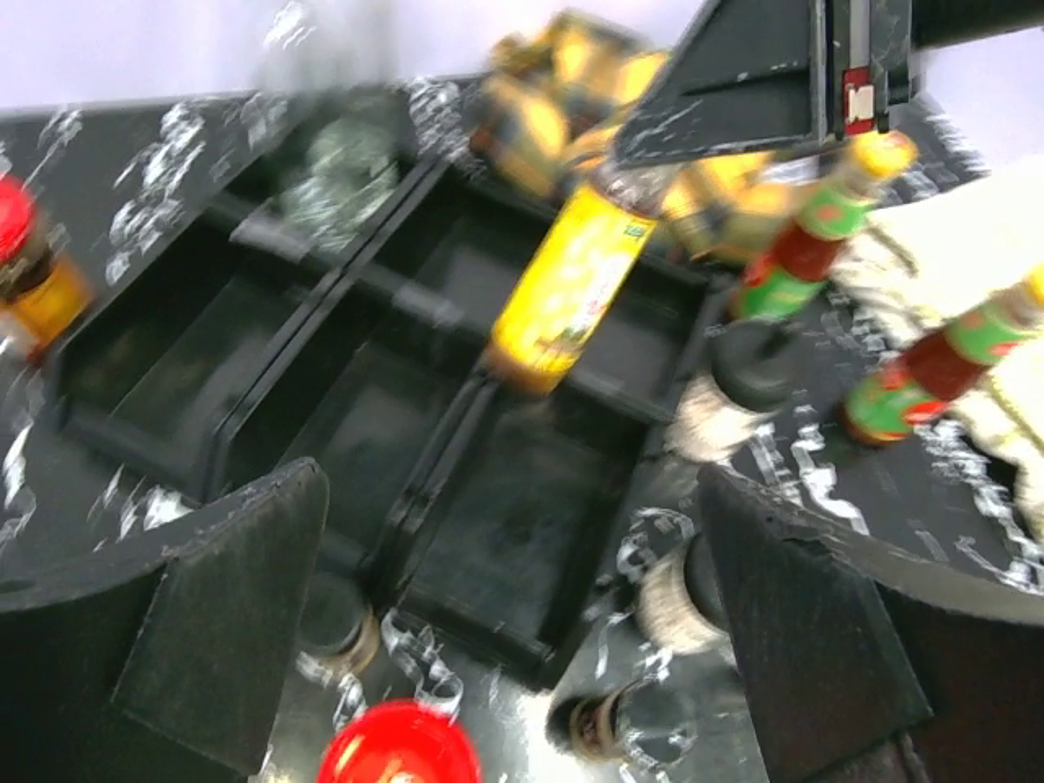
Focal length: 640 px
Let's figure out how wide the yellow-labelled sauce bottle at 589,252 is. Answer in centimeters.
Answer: 3.8 centimeters
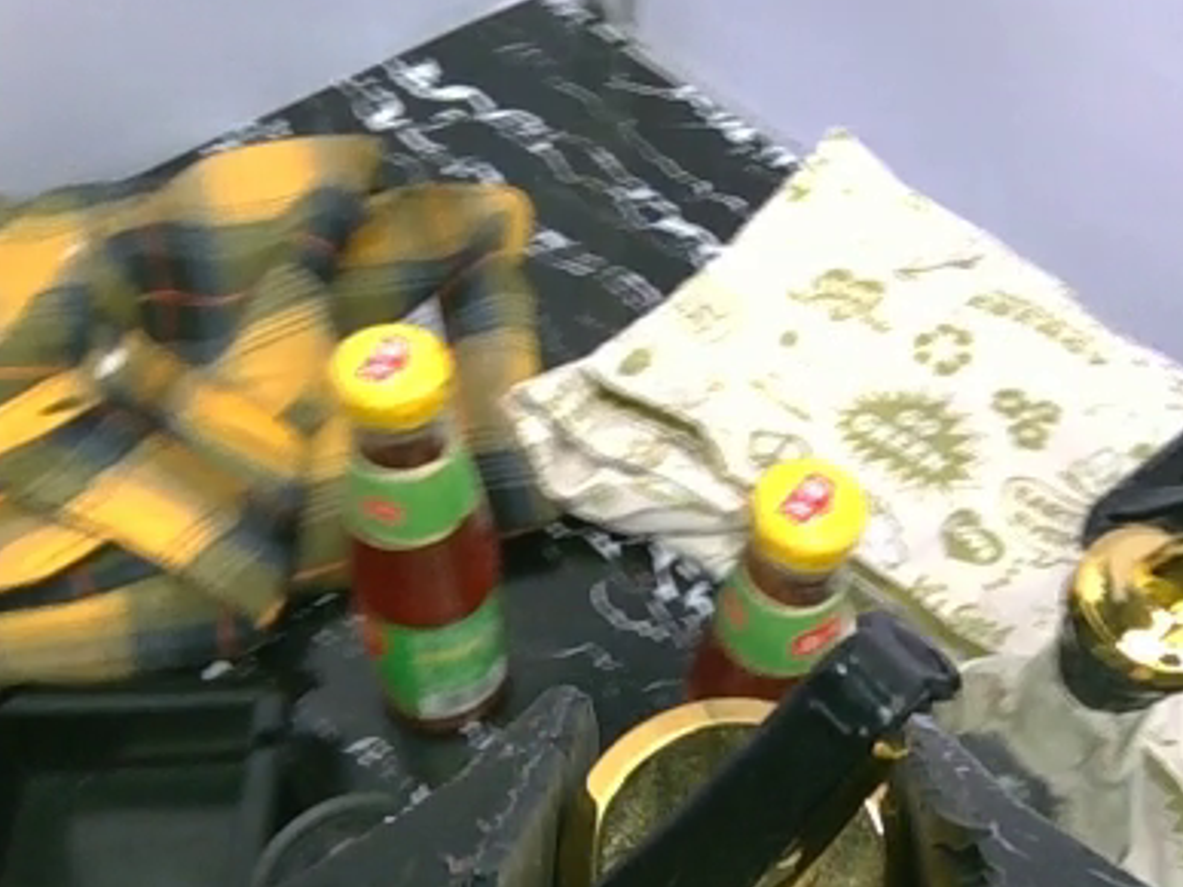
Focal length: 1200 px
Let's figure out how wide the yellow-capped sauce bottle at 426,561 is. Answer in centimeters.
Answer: 4.5 centimeters
